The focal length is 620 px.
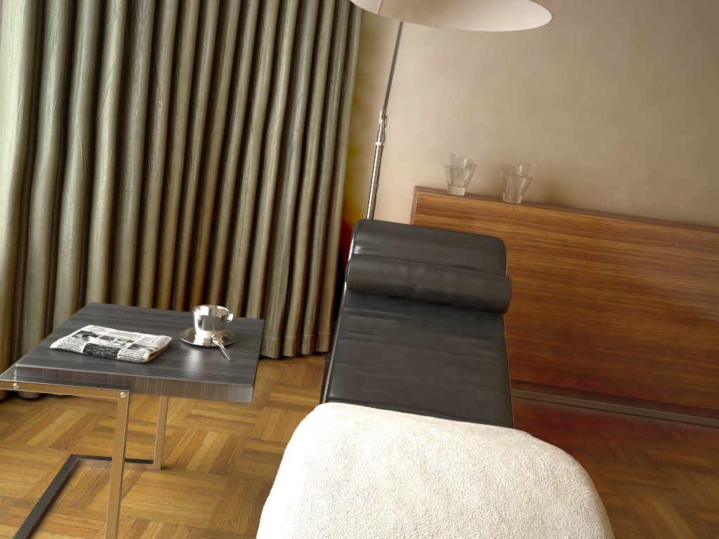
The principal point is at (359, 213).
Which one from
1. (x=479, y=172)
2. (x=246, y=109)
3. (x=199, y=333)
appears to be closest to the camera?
(x=199, y=333)

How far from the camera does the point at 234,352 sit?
5.21 feet

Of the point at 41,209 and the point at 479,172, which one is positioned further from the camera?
the point at 479,172

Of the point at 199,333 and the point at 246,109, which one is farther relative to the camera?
the point at 246,109

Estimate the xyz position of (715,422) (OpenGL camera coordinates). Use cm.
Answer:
(166, -97, -289)

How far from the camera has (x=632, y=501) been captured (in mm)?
2131

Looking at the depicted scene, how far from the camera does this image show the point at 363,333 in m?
2.05

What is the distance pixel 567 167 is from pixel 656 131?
47cm

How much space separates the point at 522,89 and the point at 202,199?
1.69m

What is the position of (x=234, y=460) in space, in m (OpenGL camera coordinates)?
(-0.41, -0.82, -2.05)

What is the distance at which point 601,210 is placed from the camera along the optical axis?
10.6ft

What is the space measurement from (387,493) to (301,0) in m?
2.24

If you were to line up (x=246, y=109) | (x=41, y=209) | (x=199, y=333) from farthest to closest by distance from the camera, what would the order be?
(x=246, y=109)
(x=41, y=209)
(x=199, y=333)

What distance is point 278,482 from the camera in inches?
45.7

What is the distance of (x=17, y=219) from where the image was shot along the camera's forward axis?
2.13 meters

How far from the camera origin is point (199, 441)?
214 cm

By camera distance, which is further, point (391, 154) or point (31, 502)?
point (391, 154)

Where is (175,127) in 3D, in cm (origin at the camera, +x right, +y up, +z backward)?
(-73, 34, -245)

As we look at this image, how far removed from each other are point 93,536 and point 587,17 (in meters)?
3.00

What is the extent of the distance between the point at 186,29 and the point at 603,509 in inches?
82.8

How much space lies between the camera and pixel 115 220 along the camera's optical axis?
7.74 ft

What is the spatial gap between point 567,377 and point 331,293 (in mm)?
1184

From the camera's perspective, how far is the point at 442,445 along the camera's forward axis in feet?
4.13
